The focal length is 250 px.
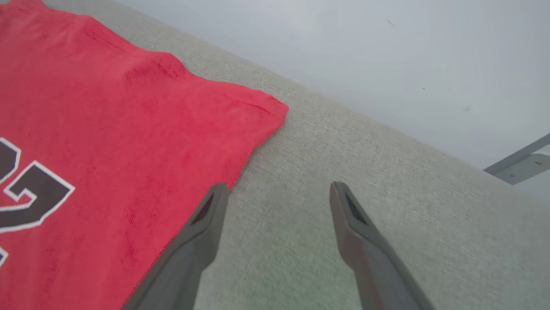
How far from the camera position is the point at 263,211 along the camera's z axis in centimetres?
19.8

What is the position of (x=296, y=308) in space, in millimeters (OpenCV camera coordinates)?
(14, 102, 170)

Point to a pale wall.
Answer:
(354, 23)

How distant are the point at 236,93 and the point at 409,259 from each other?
0.689ft

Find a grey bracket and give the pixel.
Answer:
(522,163)

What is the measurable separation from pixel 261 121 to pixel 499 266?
242 millimetres

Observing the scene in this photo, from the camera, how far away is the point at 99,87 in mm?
234

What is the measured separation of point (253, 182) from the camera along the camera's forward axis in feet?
0.683

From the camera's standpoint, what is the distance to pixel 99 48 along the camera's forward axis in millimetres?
265

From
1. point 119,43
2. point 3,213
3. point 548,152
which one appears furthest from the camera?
point 548,152

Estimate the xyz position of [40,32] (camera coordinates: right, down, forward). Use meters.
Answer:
(-0.267, -0.139, 0.266)

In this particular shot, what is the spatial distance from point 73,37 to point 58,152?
0.154 meters

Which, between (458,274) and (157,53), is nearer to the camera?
(458,274)

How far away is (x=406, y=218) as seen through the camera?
0.709 feet

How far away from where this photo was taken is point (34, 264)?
15.9cm

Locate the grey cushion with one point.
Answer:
[380,176]

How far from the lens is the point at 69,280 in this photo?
6.24 inches

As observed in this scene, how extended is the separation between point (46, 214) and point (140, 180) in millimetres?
66

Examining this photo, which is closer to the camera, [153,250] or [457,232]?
[153,250]

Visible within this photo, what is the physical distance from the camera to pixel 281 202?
0.668 feet
